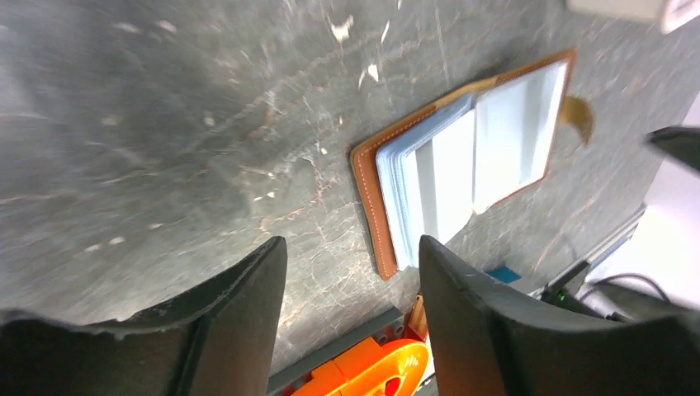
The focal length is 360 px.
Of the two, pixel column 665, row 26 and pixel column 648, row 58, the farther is pixel column 648, row 58.
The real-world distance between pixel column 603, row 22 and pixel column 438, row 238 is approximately 204 mm.
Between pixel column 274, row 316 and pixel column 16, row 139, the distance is 95 mm.
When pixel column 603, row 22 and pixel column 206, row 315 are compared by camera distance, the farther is pixel column 603, row 22.
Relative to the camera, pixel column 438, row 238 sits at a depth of 235 mm.
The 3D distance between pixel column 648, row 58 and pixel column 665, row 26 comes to 206 mm.
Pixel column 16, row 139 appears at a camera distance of 101 mm.
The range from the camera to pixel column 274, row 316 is 130 mm.
